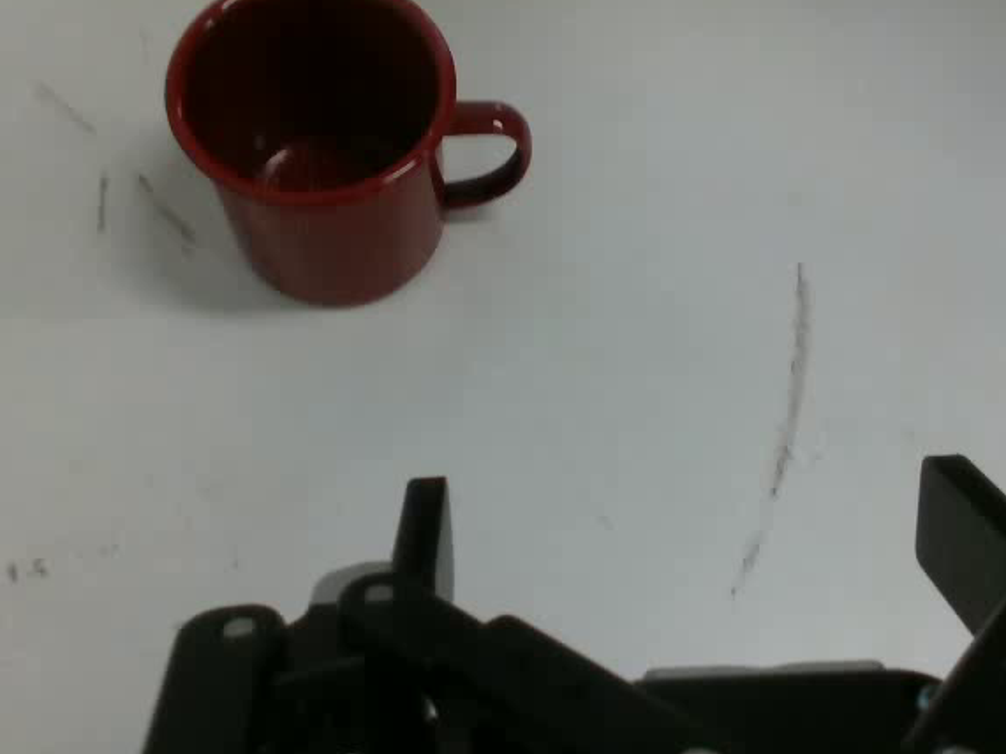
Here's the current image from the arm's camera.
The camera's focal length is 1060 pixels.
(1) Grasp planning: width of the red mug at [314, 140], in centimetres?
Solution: About 12.3 cm.
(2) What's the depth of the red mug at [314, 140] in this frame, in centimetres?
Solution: Roughly 46.6 cm from the viewpoint.
